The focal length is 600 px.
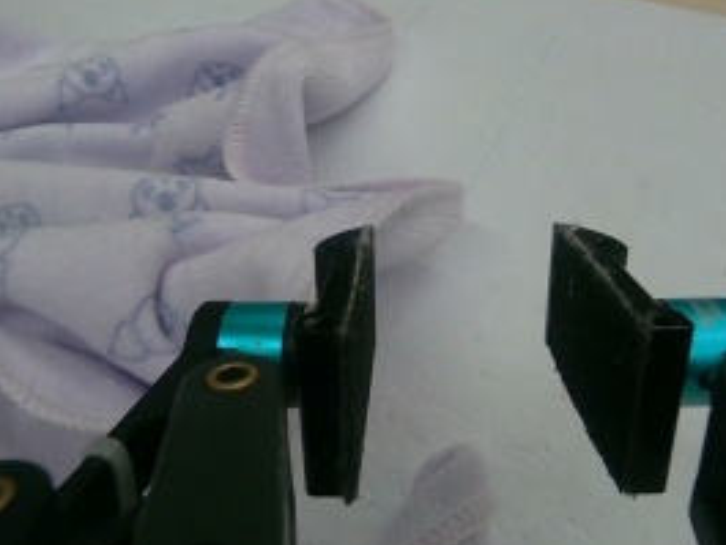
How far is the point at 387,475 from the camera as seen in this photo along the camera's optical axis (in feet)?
0.552

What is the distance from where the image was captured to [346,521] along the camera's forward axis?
0.531ft

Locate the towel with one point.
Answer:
(398,209)

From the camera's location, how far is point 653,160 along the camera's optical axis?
23.2 cm

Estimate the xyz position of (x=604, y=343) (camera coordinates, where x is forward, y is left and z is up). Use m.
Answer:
(0.086, -0.036, -0.011)

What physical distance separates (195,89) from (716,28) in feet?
0.828

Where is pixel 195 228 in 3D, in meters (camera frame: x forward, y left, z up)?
(0.176, 0.048, 0.013)

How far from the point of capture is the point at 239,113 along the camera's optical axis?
0.218m

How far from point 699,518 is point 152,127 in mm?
225

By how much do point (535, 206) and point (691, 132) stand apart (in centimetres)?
8.2

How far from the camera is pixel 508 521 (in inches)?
6.20

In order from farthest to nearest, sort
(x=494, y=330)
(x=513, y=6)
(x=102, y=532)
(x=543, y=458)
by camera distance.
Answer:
(x=513, y=6)
(x=494, y=330)
(x=543, y=458)
(x=102, y=532)

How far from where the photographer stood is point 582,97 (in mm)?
258

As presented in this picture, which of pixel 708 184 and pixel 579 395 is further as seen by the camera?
pixel 708 184

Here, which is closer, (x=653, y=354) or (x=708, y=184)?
(x=653, y=354)

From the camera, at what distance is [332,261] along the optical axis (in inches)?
3.70

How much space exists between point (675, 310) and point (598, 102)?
0.672ft

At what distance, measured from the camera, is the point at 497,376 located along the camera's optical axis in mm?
183
